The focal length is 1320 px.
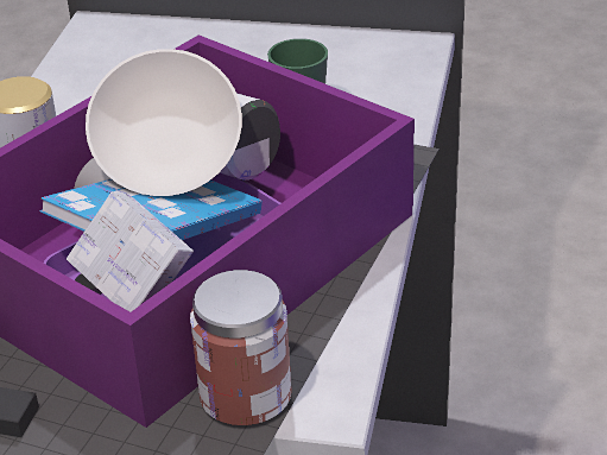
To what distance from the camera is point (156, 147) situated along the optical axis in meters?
1.34

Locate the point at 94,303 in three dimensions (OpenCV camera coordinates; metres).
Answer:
(-0.177, 0.065, 1.118)

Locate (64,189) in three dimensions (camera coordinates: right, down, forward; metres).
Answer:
(-0.253, -0.040, 1.396)

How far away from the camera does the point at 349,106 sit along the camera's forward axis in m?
1.37

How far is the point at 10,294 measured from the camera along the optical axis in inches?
47.69

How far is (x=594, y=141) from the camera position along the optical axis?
280.9cm

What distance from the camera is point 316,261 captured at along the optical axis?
1.29 m

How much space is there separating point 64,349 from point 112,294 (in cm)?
7.9

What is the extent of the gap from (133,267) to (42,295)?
8.9cm

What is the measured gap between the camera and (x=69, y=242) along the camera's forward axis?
4.540ft

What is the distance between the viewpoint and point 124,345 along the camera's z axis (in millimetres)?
1117

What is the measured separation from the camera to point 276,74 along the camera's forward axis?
1.42 m

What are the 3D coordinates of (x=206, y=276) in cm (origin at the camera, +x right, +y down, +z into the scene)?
(-8.5, 4.3, 115.2)

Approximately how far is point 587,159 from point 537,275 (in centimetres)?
40.8

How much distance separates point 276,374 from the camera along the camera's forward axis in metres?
1.14

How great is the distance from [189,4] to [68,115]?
0.46m
